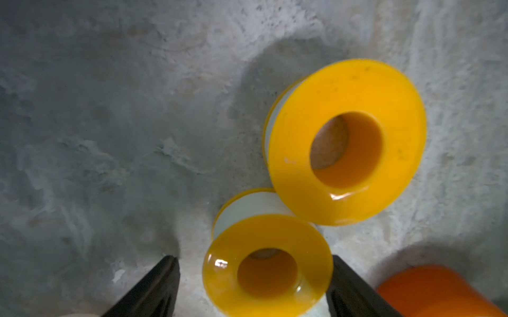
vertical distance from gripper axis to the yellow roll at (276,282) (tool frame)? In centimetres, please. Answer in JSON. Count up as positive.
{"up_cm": -0.3}
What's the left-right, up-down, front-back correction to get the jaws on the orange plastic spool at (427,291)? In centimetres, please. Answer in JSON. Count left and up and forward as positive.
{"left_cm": -9.8, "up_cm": -1.7, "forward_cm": -0.5}
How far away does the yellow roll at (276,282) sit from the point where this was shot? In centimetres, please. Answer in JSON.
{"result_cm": 8.9}
